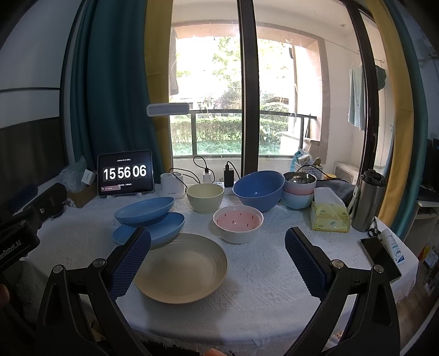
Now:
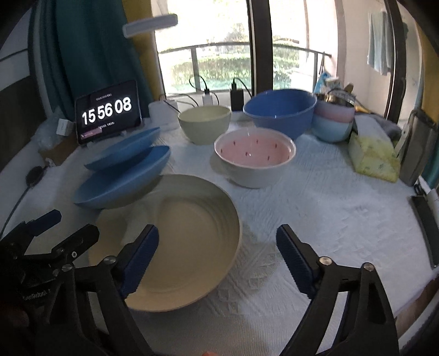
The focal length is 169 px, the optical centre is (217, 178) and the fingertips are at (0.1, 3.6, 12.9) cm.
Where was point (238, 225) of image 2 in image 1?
[226, 263]
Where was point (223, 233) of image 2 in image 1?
[217, 268]
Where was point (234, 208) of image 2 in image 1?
[224, 254]
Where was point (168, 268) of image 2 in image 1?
[184, 286]
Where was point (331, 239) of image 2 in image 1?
[284, 272]
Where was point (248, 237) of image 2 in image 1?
[232, 270]
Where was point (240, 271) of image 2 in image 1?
[227, 288]
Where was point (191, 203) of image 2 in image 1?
[197, 251]
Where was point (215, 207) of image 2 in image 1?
[213, 254]
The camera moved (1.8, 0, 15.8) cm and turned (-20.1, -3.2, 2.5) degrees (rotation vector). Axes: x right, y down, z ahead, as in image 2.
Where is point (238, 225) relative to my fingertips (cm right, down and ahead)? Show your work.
Same point in image 1: (226, 263)
Lens distortion: too large to triangulate
Depth ≈ 17.4 cm
Right of the camera ≈ 2.2 cm
Down from the camera ≈ 5.0 cm
From the fingertips = (right, down, depth) - fingertips = (2.2, 5.0, 17.4) - (0.1, 3.6, 12.9) = (2.1, 1.4, 4.5) cm
Between the fingers? no
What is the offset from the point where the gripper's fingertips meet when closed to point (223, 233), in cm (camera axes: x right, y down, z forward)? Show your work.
Same point in image 1: (217, 268)
Lens distortion: too large to triangulate
Depth ≈ 18.8 cm
Right of the camera ≈ 0.7 cm
Down from the camera ≈ 6.4 cm
From the fingertips = (right, down, depth) - fingertips = (0.7, 6.4, 18.8) - (0.1, 3.6, 12.9) = (0.6, 2.8, 5.9) cm
Between the fingers? no
